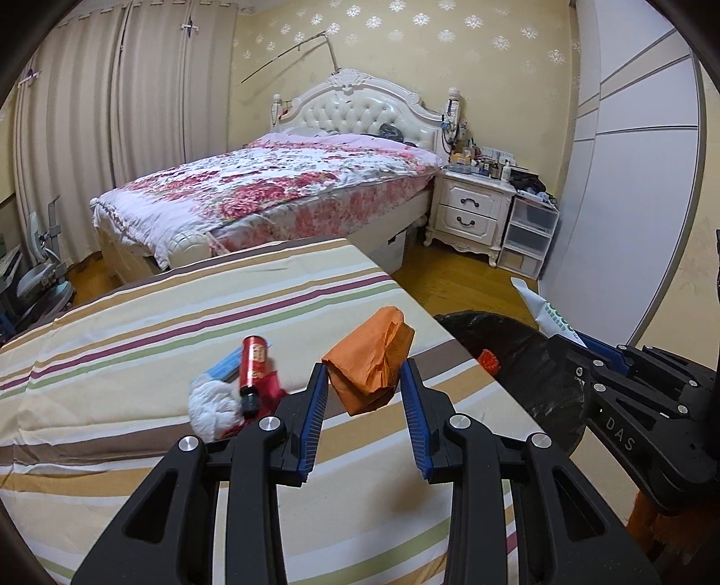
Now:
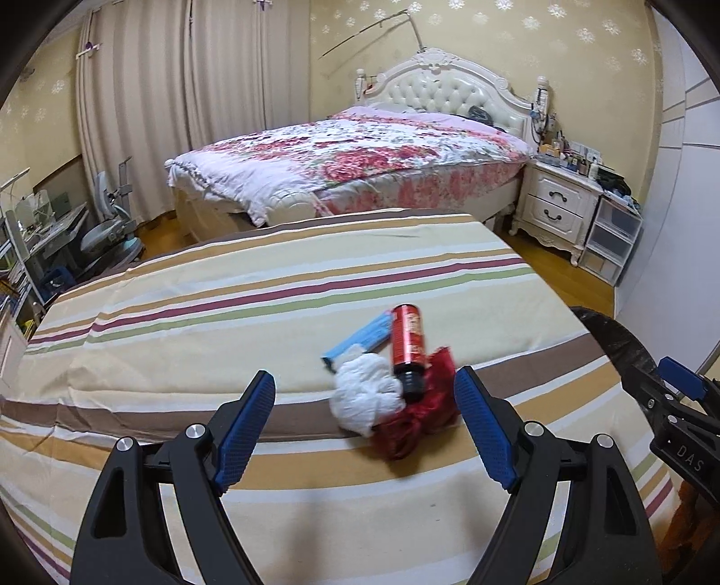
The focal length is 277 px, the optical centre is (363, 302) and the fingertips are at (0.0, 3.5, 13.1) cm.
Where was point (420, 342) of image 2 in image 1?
[261, 367]
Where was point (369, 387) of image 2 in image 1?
[210, 407]
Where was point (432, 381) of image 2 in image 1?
[263, 400]
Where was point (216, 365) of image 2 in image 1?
[121, 398]
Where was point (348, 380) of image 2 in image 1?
[195, 402]
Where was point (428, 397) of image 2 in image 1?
[261, 413]
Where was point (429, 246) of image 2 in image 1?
[296, 277]
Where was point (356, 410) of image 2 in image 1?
[201, 426]
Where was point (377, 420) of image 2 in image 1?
[216, 433]
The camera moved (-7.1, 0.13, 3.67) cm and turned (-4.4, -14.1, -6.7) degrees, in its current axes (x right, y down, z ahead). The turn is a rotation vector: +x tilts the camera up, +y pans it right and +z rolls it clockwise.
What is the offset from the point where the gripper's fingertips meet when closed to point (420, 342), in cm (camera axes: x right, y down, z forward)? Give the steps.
In image 1: (261, 367)
Lens distortion: too large to triangulate
Estimated depth ≈ 18.3 cm
Right of the camera = (x - centre x) * depth / focal length = (420 - 363) * 18.3 / 277 = 3.8 cm
Down from the camera = (y - centre y) * depth / focal length = (342 - 302) * 18.3 / 277 = 2.6 cm
Offset = (right, down, depth) - fingertips = (3.8, 2.6, 18.3) - (0.0, 3.5, 13.1) = (3.8, -0.9, 5.2) cm
Between the fingers? no
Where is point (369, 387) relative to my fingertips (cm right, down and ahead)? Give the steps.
In image 1: (210, 407)
Lens distortion: too large to triangulate
Estimated depth ≈ 14.5 cm
Right of the camera ≈ 0.3 cm
Down from the camera ≈ 4.6 cm
Offset = (right, down, depth) - fingertips = (0.3, 4.6, 14.5) - (0.0, 3.5, 13.1) = (0.3, 1.1, 1.4) cm
Between the fingers? maybe
